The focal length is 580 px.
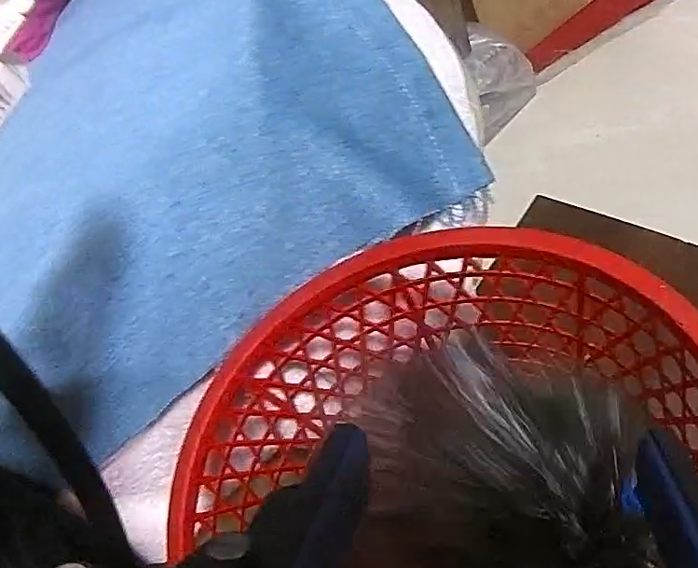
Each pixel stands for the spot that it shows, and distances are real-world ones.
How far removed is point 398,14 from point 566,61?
603 mm

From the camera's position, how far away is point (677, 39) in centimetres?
75.6

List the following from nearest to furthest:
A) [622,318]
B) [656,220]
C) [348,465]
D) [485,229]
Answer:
1. [348,465]
2. [622,318]
3. [485,229]
4. [656,220]

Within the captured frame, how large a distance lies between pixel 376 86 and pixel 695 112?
60.4cm

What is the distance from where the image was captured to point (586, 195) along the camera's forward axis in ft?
2.182

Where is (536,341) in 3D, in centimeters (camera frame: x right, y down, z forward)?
(9.1, 2.9, 27.0)

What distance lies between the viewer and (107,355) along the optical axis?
0.828 feet

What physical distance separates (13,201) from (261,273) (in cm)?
18.9

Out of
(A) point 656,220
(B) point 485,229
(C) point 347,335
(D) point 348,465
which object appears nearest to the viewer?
(D) point 348,465

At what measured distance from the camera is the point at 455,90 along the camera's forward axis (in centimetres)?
33.2

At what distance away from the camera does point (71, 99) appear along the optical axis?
0.364 metres

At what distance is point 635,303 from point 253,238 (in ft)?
0.557

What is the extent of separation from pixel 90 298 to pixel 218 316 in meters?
0.064

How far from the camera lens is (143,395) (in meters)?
0.259

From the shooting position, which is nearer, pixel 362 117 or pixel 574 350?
pixel 574 350

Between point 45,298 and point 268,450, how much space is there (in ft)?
0.439

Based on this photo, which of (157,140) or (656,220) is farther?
(656,220)

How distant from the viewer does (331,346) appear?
27.9cm

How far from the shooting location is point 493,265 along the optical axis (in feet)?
0.820

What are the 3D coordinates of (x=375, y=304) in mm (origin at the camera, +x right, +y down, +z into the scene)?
(12, 10, 272)

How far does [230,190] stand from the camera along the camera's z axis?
10.27 inches

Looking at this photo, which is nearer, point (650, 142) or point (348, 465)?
point (348, 465)

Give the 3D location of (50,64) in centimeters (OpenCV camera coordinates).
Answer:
(-29.2, -19.6, 45.9)
